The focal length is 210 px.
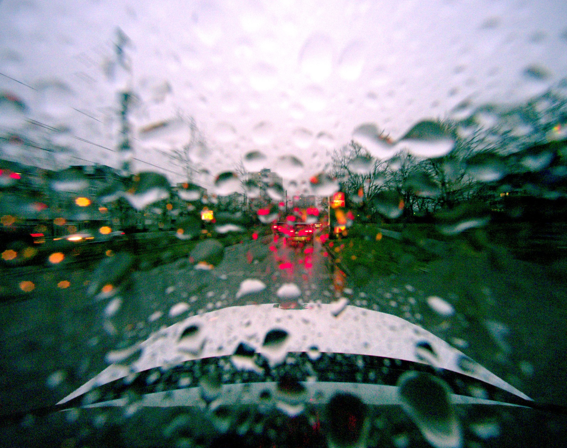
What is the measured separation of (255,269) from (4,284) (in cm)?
571

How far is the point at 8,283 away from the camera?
4.63 meters

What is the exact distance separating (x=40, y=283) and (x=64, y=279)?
658mm

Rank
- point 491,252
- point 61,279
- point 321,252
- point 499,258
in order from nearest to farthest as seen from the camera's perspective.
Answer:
point 61,279, point 499,258, point 491,252, point 321,252

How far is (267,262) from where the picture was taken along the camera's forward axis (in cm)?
843

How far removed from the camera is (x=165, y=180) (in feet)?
78.3

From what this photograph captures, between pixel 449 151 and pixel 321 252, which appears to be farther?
pixel 321 252

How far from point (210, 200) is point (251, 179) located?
1366cm

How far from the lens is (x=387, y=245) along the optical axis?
438 inches

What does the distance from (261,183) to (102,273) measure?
18250 mm

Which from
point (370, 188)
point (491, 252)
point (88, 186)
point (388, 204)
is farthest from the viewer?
point (88, 186)

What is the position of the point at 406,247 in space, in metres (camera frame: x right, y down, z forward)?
(6.07, 1.22, 10.79)

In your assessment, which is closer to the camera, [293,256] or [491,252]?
[491,252]

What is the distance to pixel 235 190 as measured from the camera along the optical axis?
1720 inches

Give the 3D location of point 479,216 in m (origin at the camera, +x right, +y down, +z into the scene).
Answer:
(36.32, -1.19, 40.08)

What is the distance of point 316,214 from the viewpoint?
1324 cm

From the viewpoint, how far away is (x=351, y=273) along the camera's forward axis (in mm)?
6591

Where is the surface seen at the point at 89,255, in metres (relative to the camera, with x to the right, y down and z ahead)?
(-10.04, 1.66, 10.74)

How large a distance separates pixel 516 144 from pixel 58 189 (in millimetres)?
53658

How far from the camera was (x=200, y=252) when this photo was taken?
436 inches

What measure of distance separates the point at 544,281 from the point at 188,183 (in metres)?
14.6

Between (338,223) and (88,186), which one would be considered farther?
(88,186)

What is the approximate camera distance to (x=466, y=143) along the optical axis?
3654mm
